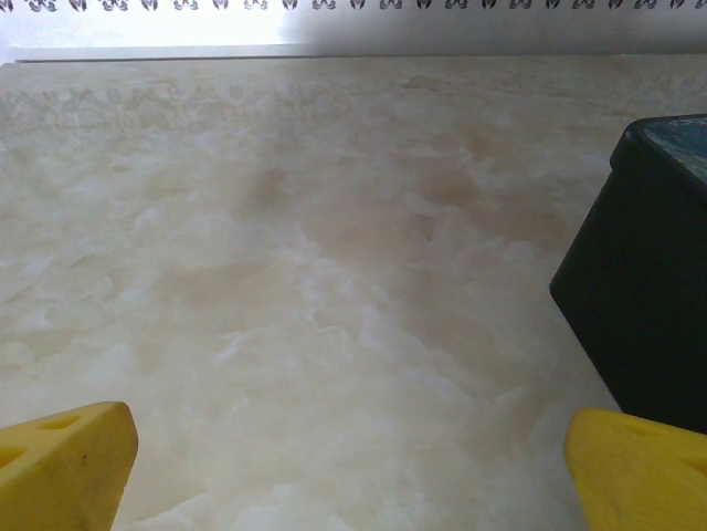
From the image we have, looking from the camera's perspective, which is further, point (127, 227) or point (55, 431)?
point (127, 227)

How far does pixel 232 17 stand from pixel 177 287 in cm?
29.4

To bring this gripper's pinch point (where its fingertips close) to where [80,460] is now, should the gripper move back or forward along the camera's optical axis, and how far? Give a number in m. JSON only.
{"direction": "back", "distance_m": 0.018}

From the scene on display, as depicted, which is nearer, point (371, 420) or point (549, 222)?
point (371, 420)

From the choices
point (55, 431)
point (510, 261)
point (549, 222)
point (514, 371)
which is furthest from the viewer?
point (549, 222)

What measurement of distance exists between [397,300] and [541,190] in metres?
0.129

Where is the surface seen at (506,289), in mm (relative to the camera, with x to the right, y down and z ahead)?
(77, 12, 212)

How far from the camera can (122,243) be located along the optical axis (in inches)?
9.09

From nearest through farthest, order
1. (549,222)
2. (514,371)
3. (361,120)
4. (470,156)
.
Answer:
(514,371) < (549,222) < (470,156) < (361,120)

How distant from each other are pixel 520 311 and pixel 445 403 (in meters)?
0.062

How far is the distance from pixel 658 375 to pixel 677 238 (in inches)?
1.91

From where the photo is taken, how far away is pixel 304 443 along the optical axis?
6.34 inches

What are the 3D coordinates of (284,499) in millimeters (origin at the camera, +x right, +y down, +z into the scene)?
(-22, 80, 148)

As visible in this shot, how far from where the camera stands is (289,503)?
0.147 metres

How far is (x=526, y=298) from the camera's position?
208mm

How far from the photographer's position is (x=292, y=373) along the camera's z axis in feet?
0.592

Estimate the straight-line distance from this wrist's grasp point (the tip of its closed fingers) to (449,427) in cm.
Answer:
8.6

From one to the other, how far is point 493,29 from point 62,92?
0.386 metres

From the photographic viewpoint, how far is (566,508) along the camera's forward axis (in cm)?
14.7

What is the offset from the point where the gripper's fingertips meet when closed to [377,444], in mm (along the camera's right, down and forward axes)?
(9, 32, 68)

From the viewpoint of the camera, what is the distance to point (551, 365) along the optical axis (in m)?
0.184

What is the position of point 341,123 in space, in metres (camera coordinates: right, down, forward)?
(-0.005, -0.104, 0.318)

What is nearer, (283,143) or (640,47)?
(283,143)

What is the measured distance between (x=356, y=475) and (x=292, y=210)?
14.8 centimetres

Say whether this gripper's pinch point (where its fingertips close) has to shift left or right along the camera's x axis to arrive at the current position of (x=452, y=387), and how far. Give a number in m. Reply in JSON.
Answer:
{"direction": "right", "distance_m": 0.040}

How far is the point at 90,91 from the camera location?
0.350 m

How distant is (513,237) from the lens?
0.237 meters
